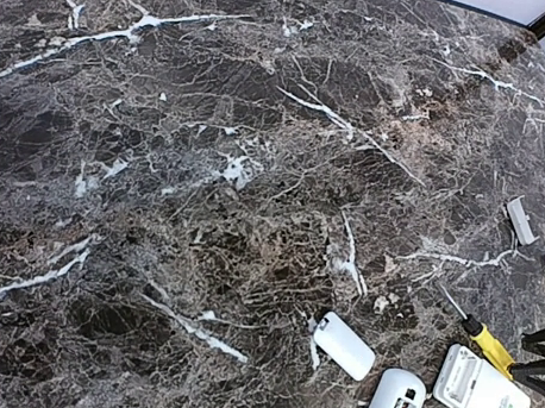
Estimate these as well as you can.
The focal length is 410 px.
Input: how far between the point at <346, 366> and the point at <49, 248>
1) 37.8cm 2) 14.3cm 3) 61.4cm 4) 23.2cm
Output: 4)
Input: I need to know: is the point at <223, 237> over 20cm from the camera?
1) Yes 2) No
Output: 1)
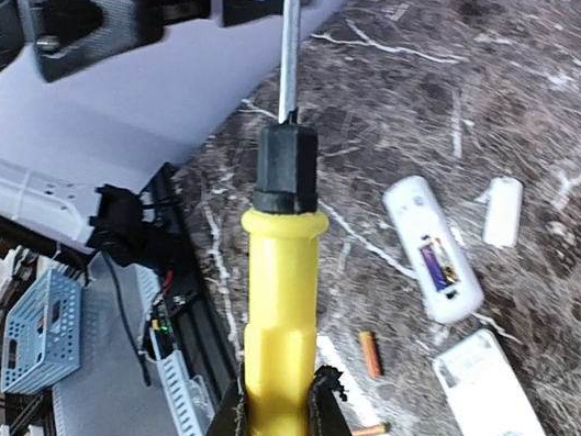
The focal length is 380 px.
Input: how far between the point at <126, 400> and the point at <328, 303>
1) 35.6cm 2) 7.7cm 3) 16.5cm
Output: 1)
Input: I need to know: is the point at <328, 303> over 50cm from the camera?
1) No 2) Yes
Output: 1)
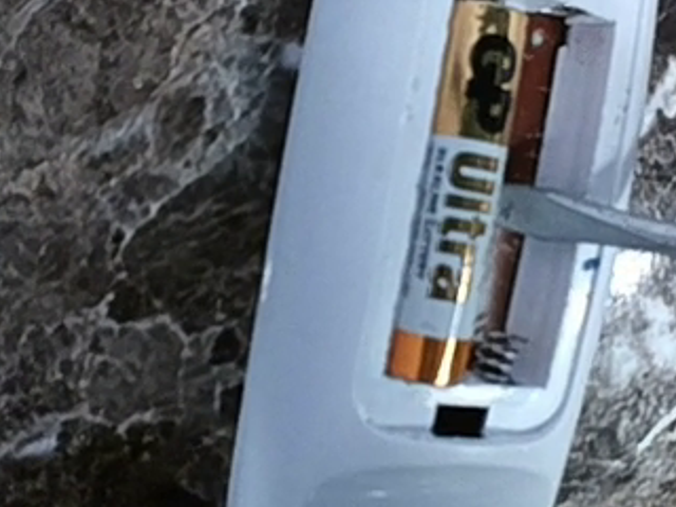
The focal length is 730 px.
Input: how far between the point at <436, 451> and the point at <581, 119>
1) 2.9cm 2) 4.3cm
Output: 2)
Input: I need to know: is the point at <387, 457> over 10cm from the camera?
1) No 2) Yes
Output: 1)
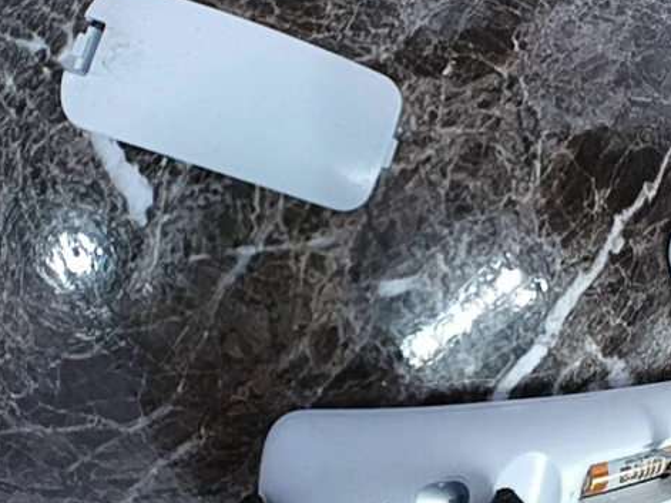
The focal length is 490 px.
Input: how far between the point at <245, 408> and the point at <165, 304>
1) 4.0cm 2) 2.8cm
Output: 2)
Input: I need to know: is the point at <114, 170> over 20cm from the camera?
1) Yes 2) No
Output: 2)
